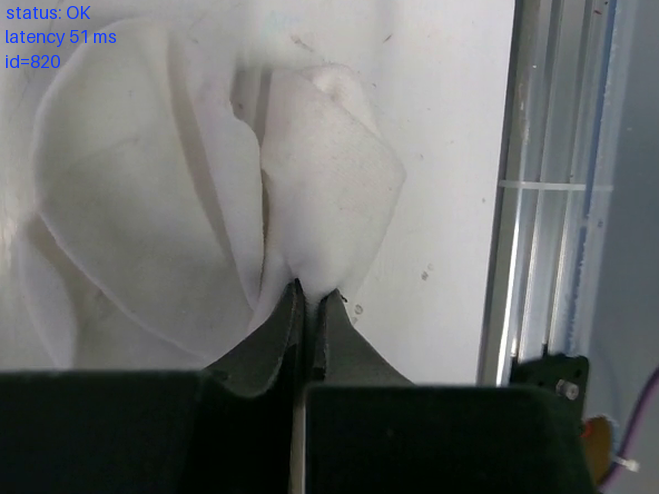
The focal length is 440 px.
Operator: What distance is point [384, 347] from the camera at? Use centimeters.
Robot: 19.7 centimeters
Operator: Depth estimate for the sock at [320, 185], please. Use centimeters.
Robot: 12.9 centimeters
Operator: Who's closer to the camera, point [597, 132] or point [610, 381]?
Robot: point [597, 132]
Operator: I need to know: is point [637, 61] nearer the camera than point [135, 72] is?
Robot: no
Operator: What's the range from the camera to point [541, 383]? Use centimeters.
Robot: 25.2 centimeters
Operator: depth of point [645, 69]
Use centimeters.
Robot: 27.5 centimeters
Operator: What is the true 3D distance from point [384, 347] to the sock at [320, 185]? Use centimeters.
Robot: 9.8 centimeters
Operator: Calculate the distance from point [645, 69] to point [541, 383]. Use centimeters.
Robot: 21.1 centimeters
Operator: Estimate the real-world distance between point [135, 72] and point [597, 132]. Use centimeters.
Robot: 25.5 centimeters
